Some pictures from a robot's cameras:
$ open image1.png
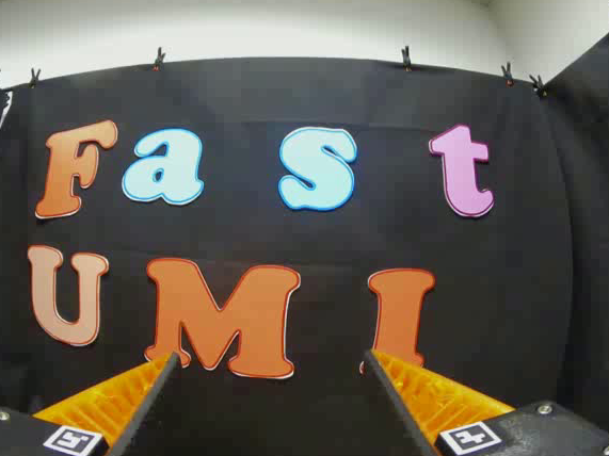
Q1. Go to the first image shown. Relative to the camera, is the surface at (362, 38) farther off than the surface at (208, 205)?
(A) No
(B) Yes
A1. B

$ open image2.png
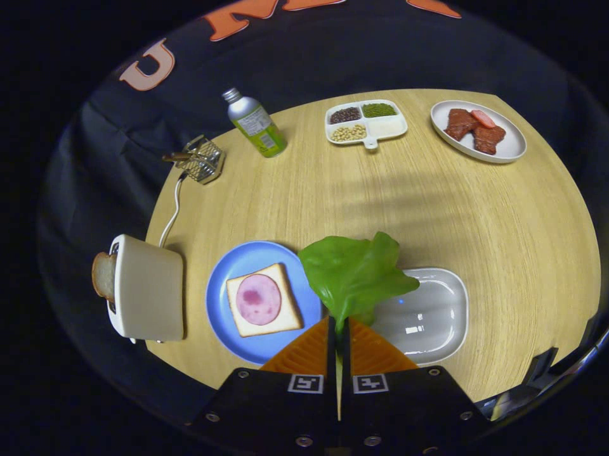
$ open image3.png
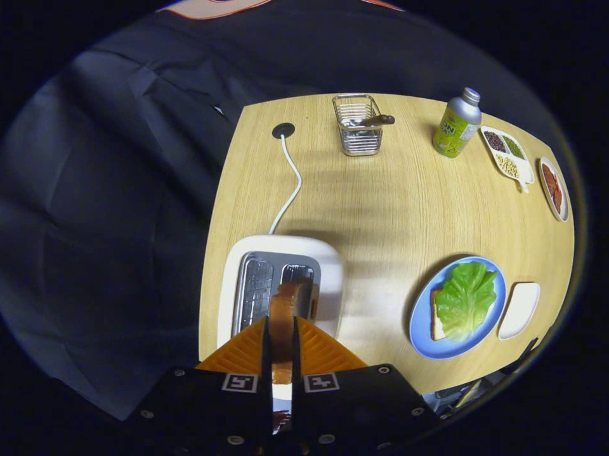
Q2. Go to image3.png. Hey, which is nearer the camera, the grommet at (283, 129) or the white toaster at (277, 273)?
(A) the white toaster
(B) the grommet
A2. A

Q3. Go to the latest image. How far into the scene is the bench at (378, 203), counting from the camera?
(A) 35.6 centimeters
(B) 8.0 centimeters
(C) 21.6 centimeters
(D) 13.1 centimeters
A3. A

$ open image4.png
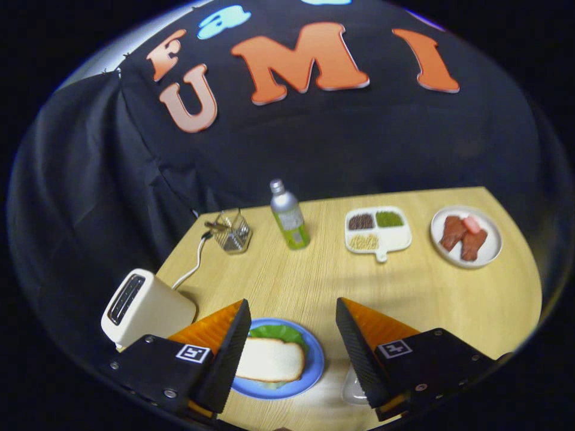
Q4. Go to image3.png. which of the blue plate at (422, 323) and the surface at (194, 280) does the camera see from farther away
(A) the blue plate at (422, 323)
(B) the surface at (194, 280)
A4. B

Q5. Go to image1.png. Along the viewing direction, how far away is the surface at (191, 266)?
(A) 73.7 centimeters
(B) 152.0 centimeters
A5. A

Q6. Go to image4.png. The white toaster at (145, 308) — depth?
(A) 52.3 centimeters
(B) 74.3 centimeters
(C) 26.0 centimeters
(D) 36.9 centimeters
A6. C

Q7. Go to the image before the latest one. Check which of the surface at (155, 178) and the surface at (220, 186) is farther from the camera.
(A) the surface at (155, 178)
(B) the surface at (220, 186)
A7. A

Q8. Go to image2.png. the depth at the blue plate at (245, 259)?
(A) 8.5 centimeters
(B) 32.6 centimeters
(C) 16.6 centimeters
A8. B

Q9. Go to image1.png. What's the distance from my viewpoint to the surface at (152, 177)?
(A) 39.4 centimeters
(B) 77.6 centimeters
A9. B

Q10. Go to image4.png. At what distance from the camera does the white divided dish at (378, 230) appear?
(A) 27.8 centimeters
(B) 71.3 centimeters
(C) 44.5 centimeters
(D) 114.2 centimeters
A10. C

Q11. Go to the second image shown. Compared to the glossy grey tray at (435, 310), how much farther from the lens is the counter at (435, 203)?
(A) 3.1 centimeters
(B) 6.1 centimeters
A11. B

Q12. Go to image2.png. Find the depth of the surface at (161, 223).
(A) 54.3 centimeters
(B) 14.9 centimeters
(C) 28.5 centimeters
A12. A

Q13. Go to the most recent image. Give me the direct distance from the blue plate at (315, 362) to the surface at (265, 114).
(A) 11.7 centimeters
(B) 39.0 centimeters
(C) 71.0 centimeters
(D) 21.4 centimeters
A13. C

